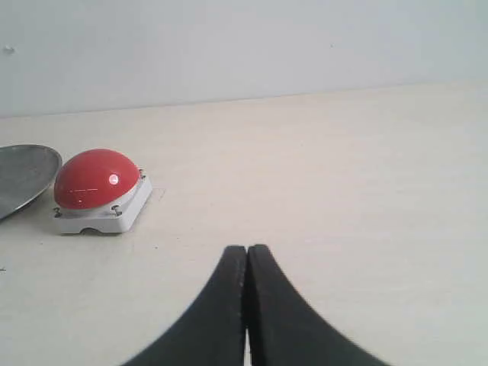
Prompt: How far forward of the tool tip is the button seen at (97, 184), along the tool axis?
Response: 260mm more.

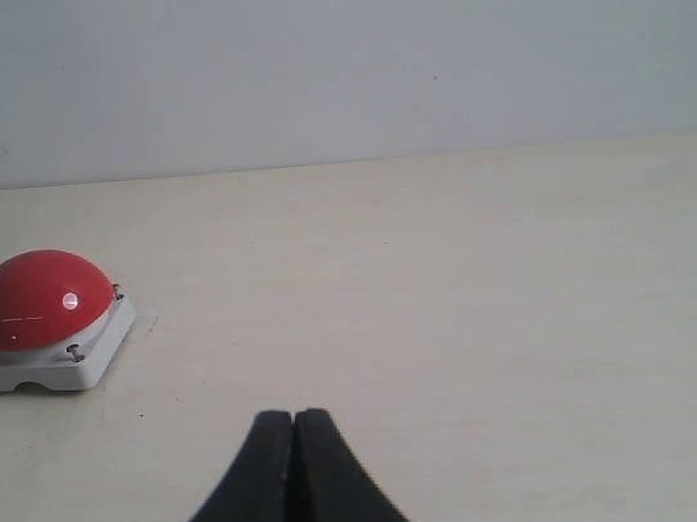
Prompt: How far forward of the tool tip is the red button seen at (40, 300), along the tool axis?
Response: 262mm more.

